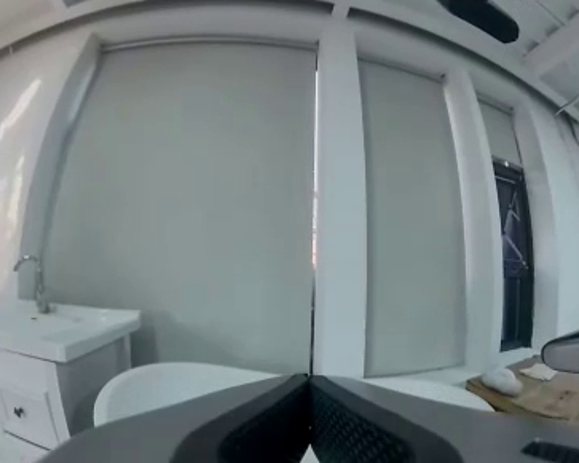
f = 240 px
If I'm looking through this camera, how far away is the tub at [165, 393] (centimetres)? Round it. Don't use digits.
sixty-eight centimetres
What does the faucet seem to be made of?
The faucet seems to be made of shiny metal.
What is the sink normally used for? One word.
Washing
Not the pixel distance, the real one: how far is the spot at [399, 82] from the tub at [165, 393] (centimetres)? Round it. Don't use digits.
two hundred twenty-six centimetres
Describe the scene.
This is a bright, mostly white room with tall windows covered by pale grey shades. A white vanity with a sink stands on the left, and a white bathtub sits in front of the windows. Dark gripper parts fill the bottom of the view, and a wooden surface with a few items is on the right.
